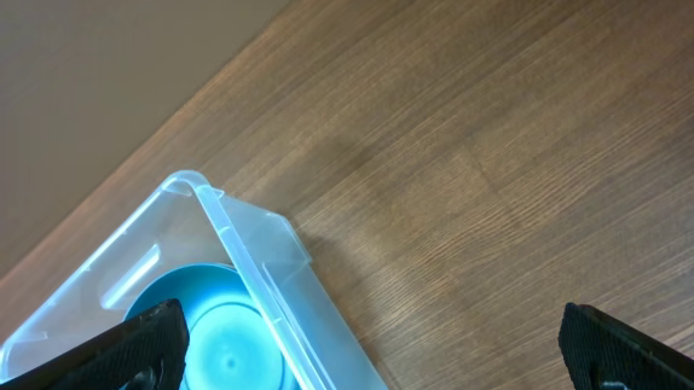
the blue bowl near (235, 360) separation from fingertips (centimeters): 34.8
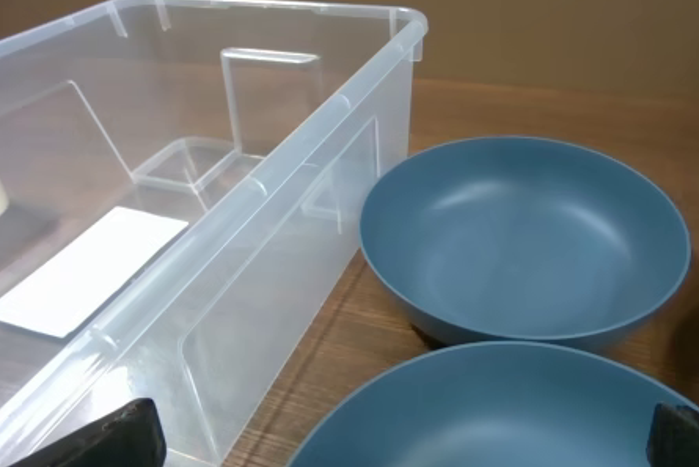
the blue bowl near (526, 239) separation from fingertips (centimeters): 29.5
